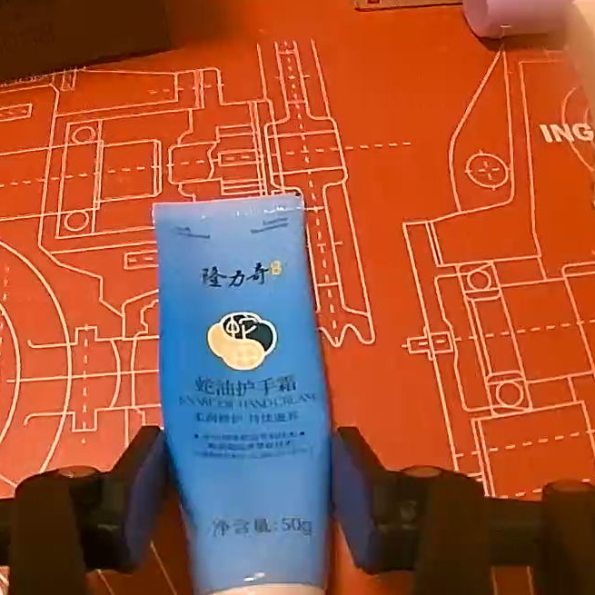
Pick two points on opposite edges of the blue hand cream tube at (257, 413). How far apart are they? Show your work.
Physical size ≈ 3.9 cm
Edge pixels: (164, 421), (328, 408)
Size in pixels = √((328 − 164)² + (421 − 408)²) = 165 px
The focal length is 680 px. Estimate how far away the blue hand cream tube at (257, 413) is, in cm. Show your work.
Depth = focal length × physical size / size in pixels = 680 × 3.9 / 165 = 16.1 cm
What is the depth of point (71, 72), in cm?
24.9
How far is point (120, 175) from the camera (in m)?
0.22
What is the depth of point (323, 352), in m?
0.17
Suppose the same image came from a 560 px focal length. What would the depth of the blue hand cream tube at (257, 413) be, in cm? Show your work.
Depth = focal length × physical size / size in pixels = 560 × 3.9 / 165 = 13.2 cm
